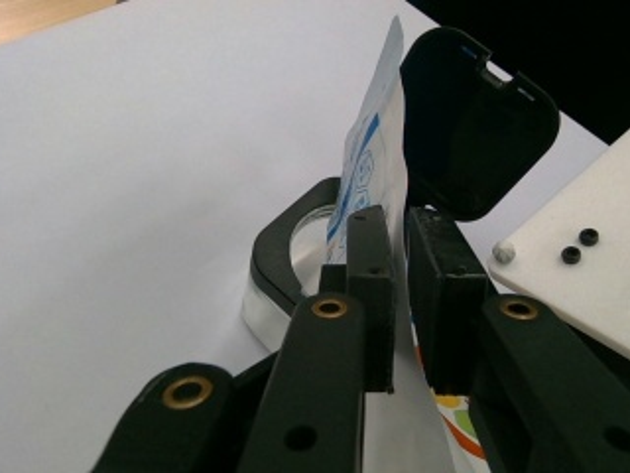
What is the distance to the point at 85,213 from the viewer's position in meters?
0.267

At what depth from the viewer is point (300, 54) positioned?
39.0 centimetres

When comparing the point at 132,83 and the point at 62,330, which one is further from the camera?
the point at 132,83

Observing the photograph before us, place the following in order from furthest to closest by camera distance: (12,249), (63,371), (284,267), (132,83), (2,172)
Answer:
(132,83), (2,172), (12,249), (63,371), (284,267)

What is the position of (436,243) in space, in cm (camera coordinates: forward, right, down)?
(8.9, 2.6, 0.1)

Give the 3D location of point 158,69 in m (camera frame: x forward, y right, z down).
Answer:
(0.341, -0.121, -0.129)

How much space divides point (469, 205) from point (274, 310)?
0.340 feet

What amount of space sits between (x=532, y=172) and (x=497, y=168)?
0.234 meters

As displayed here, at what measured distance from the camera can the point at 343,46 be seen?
1.347 feet

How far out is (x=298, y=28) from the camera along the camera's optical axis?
0.409 meters

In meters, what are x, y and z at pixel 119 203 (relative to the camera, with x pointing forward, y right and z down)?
(0.275, -0.121, -0.020)

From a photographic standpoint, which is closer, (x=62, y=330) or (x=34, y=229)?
(x=62, y=330)

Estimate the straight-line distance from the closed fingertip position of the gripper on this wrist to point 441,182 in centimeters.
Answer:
10.4

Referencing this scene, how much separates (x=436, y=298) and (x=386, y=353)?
1.4 centimetres

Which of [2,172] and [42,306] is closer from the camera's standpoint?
[42,306]

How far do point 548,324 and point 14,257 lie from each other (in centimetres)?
26.9

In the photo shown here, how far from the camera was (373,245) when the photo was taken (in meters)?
0.091

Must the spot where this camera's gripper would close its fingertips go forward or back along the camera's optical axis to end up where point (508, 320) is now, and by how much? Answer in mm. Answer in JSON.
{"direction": "back", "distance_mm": 43}

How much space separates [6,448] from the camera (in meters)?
0.202

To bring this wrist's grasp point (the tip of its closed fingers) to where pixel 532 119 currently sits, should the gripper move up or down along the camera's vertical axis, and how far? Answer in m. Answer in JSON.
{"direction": "up", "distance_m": 0.054}

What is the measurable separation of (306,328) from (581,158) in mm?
445

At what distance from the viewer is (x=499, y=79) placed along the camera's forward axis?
0.167m

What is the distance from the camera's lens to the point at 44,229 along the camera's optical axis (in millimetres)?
257

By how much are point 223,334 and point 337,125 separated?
19.6 cm

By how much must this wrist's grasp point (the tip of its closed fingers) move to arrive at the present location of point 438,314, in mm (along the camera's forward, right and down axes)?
(-32, 3, 8)

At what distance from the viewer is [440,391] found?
8.3 cm

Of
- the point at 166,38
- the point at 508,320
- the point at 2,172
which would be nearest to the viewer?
the point at 508,320
